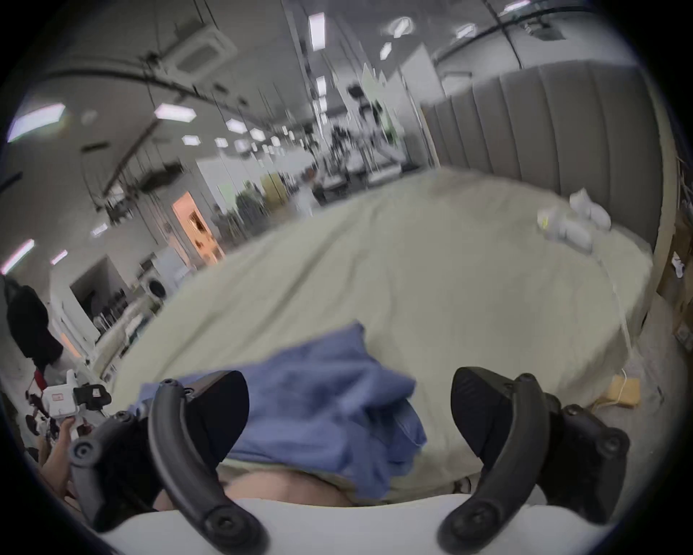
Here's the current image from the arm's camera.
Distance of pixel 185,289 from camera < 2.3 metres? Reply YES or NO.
YES.
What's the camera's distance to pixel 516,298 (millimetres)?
209 millimetres from the camera.
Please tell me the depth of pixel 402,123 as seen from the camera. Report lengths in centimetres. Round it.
The depth is 313 centimetres.
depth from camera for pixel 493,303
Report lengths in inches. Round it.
That's 9 inches.
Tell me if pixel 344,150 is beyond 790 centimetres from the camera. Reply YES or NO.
NO.
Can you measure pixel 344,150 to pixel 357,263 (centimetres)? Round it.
Just about 527 centimetres.
